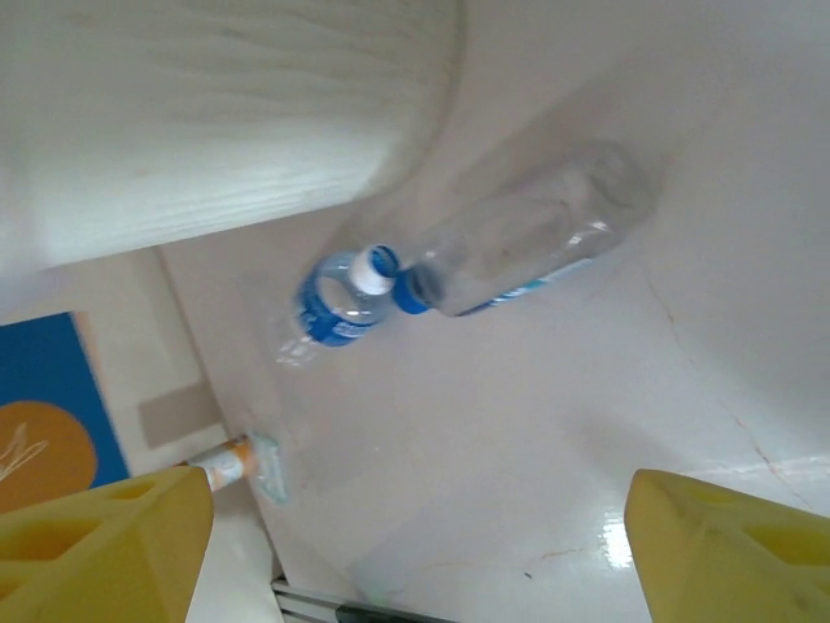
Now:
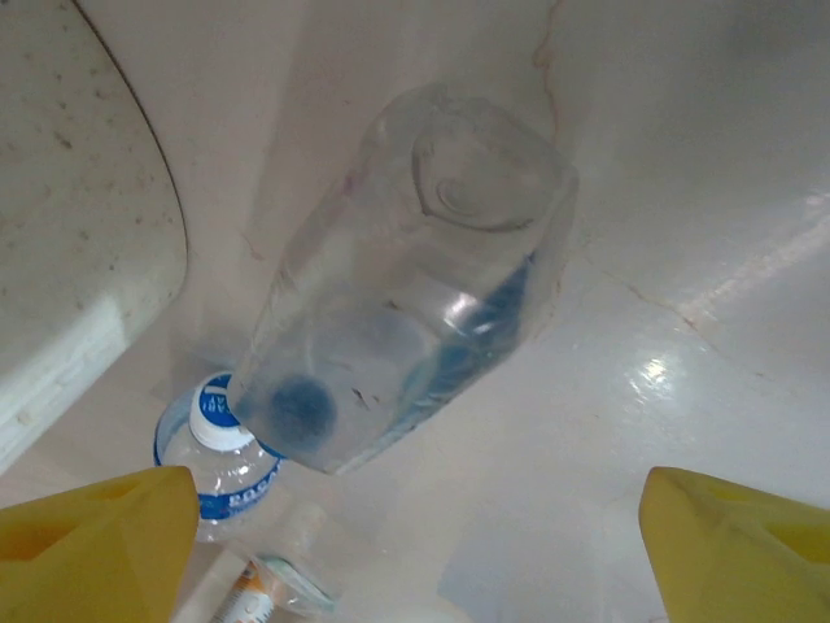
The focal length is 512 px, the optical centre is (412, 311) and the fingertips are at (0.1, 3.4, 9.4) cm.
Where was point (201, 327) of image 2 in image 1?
[378, 221]
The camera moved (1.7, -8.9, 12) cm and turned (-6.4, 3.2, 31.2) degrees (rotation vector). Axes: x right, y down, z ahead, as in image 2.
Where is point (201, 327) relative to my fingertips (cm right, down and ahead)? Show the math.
Same point in image 1: (378, 221)
Lens distortion: small
Without the rotation = (378, 221) rotated by (6.4, -3.2, -31.2) degrees = (291, 202)
Disparity in y = 202 - 327 = -125 px
Pixels from centre = 202 - 311 = -109 px
Depth = (focal length × move down - pixels from centre × move ahead) / disparity = (512 × (-8.9) - (-109) × 12) / (-125) = (-4556.8 - (-1308)) / (-125) = -3248.8 / (-125) = 26.0 cm
Right of the camera = (x - centre x) × depth / focal length = (201 - 412) × 26.0 / 512 = -10.7 cm
Down from the camera = (y - centre y) × depth / focal length = (327 - 311) × 26.0 / 512 = 0.8 cm
From the fingertips = (right, down, depth) - fingertips = (-10.7, 0.8, 26.0) - (0.1, 3.4, 9.4) = (-10.8, -2.6, 16.6) cm
Between the fingers? no
